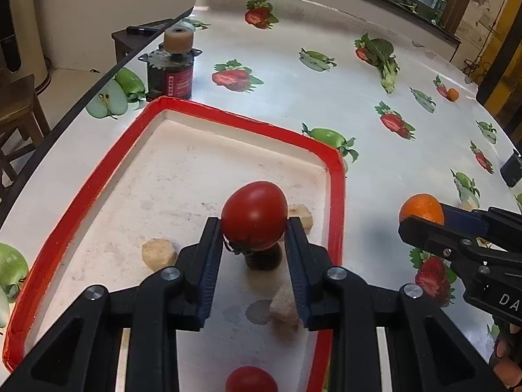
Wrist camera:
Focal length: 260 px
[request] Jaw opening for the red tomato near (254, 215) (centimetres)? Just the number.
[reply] 2.9
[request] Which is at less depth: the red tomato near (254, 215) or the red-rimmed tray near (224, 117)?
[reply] red tomato
